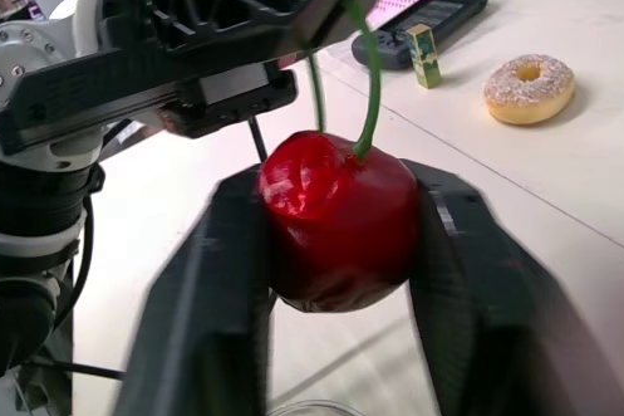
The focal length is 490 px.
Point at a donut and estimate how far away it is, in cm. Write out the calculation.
Position in the image: (531, 87)
Edge pixels: (489, 107), (571, 71)
Size in pixels = √((571 - 489)² + (107 - 71)²) = 90 px
True size ≈ 8.0 cm
Depth = focal length · true size / size in pixels = 490 · 8.0 / 90 = 43.6 cm
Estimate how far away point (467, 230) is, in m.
0.067
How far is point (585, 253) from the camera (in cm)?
32.2
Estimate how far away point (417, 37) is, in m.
0.532
